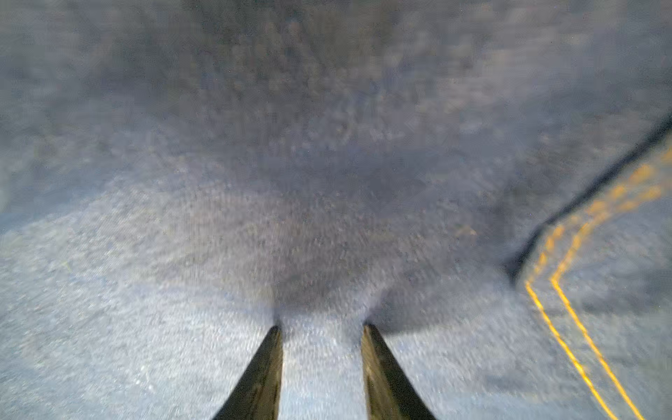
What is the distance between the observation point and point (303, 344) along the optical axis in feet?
0.328

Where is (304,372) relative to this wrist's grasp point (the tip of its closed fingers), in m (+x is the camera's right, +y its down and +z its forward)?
(-0.009, 0.022, 0.014)

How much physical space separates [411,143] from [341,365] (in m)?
0.093

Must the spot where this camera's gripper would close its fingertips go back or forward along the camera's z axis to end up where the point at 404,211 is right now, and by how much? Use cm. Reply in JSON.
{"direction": "back", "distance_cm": 2.3}

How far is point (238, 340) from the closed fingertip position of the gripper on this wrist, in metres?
0.038

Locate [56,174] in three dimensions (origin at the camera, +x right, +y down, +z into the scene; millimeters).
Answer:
(-87, -9, 76)

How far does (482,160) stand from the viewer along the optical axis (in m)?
0.063

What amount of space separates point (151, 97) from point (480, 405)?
0.166 m

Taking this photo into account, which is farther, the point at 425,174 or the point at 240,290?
the point at 240,290

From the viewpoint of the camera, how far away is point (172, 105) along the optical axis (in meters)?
0.064

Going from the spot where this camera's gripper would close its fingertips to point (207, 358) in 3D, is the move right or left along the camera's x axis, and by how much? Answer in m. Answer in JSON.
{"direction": "left", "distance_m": 0.054}

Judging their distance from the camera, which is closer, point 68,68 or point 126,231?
point 68,68

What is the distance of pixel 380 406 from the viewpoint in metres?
0.075

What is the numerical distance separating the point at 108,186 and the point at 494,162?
4.59 inches

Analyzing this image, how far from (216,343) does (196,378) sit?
0.105ft

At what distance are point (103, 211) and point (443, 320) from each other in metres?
0.125

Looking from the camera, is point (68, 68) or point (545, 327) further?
point (545, 327)

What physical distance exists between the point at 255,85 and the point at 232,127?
0.042 feet

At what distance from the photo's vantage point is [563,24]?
51 mm

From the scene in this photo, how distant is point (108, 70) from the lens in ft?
0.202

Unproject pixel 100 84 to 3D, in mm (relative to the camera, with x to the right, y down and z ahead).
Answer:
(-60, -31, 63)

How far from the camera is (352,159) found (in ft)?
0.218

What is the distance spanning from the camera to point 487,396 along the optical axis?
0.102 meters

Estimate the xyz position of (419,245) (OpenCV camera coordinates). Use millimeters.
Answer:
(30, 12, 76)

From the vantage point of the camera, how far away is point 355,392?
111mm
